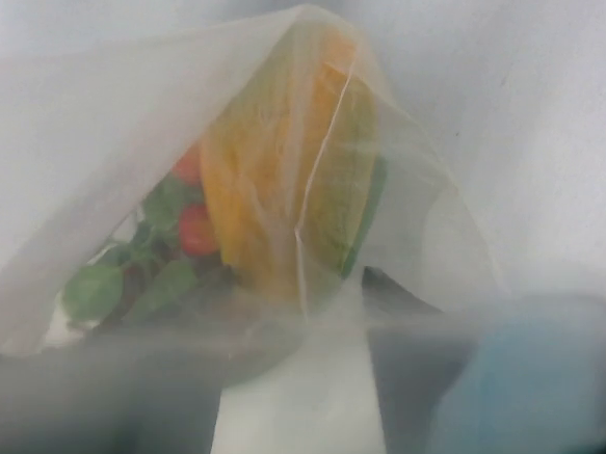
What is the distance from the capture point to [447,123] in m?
0.222

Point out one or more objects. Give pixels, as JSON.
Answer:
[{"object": "mango", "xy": [275, 178]}]

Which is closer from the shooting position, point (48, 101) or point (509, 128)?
point (509, 128)

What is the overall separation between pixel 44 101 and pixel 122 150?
6.9 centimetres

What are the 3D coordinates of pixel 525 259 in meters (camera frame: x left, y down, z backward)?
(-0.120, 0.017, -0.219)

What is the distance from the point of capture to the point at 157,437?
6.7 cm

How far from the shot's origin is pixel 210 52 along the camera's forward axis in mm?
242

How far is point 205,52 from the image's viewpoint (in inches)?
9.56

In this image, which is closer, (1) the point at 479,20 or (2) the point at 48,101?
(1) the point at 479,20

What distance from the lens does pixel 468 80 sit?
218 millimetres

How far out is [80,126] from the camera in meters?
0.261

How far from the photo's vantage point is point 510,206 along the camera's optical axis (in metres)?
0.219

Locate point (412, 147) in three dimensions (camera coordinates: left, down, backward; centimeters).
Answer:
(-5.8, -4.3, -21.8)

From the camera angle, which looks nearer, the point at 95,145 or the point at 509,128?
the point at 509,128

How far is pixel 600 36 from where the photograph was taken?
0.205 m

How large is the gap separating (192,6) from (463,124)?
0.173 metres

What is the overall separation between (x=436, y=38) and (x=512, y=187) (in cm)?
9.0

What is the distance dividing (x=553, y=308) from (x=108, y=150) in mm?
276
